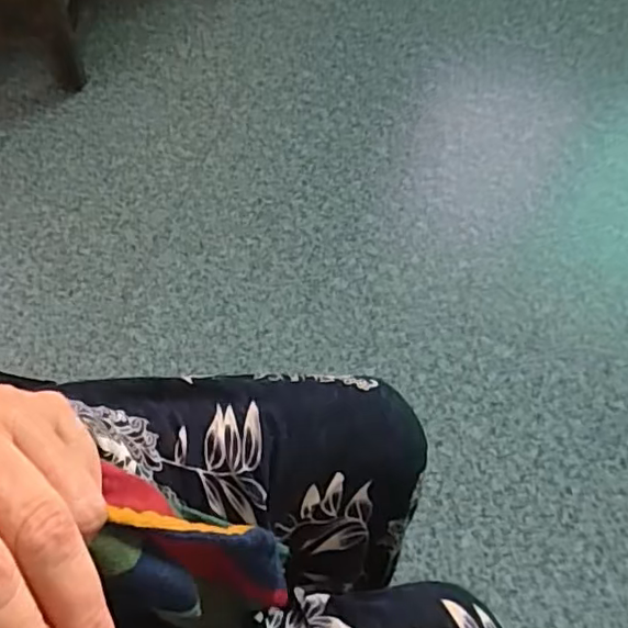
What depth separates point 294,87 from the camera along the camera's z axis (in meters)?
1.141

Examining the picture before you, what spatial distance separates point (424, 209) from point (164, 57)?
53.1 centimetres

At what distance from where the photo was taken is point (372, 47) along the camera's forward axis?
1208mm

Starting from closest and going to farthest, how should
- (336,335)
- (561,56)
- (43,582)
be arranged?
(43,582)
(336,335)
(561,56)

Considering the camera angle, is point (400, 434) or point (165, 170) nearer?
point (400, 434)

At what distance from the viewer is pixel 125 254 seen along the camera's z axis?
968mm

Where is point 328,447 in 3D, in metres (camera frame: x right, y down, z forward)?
(0.006, 0.087, 0.437)

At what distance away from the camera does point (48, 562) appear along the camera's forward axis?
15.3cm

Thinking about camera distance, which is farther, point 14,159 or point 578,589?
point 14,159

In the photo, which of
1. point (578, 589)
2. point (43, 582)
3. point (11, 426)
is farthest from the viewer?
point (578, 589)

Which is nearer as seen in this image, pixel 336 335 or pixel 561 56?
pixel 336 335

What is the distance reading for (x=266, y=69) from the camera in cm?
115.5

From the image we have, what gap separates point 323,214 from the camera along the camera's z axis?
1.024 metres

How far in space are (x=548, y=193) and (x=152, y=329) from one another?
63.8 cm

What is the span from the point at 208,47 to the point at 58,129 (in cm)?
30.8

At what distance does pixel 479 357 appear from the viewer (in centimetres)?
92.9

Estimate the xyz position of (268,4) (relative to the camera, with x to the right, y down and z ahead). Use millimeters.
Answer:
(-94, -579, 1227)

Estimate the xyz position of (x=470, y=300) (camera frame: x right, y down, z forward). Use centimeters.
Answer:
(21.2, -2.1, 97.1)

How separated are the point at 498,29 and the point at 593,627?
0.987 m

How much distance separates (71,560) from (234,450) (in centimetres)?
27.5

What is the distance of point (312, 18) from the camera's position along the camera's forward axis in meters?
1.230

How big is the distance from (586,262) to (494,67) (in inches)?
16.37

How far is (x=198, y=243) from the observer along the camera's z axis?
98.2 cm
